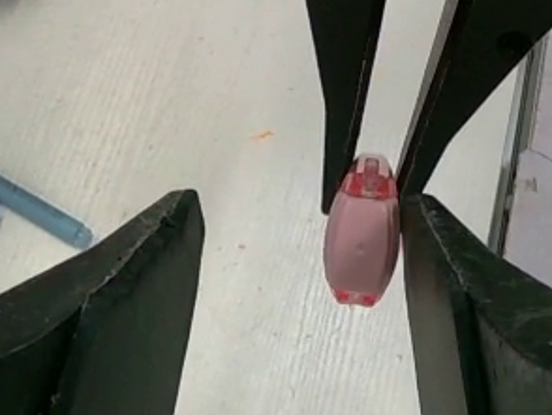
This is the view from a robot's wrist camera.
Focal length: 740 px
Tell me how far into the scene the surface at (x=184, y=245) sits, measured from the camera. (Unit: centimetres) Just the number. 14.0
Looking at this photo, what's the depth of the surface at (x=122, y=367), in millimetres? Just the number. 101
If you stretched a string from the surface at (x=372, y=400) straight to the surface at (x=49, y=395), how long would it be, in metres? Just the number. 0.334
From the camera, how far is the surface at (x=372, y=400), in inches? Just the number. 15.4
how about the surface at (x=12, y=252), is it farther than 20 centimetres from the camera yes
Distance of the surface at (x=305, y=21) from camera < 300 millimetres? no
